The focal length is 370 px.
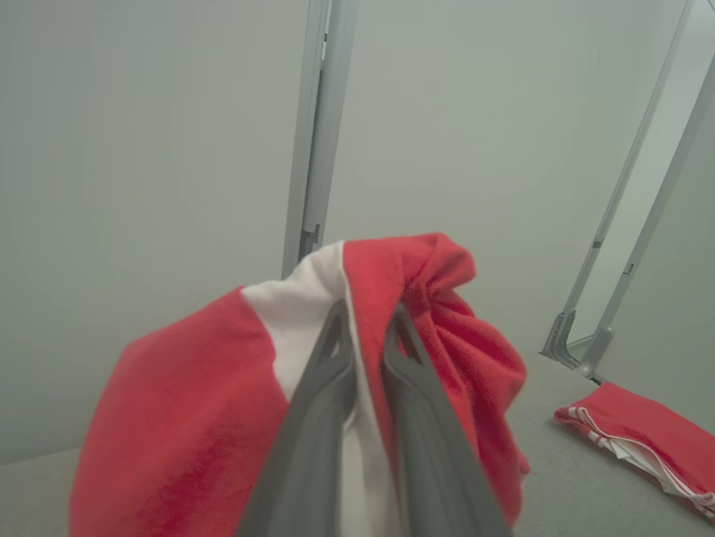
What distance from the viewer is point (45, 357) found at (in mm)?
491

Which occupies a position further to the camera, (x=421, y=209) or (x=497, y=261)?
(x=497, y=261)

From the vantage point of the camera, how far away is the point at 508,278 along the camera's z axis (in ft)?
3.231

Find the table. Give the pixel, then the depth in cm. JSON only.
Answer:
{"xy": [567, 500], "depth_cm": 32.3}

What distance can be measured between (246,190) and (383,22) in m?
0.329

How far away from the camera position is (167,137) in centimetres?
47.9

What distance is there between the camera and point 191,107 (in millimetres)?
479

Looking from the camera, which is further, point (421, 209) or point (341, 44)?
point (421, 209)

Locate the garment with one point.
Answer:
(180, 403)

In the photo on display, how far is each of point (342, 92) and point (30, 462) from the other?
574 millimetres

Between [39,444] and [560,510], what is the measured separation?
681 mm

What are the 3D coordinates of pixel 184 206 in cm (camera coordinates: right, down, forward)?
(-23.8, -8.5, 52.0)

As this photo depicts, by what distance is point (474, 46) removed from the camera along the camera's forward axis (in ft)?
2.144

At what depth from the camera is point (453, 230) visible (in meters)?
0.802

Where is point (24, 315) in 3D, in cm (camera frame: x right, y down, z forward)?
(-42.0, 6.0, 46.3)

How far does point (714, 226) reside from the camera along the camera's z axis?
0.936 meters

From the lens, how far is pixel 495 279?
951 mm

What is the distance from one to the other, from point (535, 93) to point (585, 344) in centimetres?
87.9
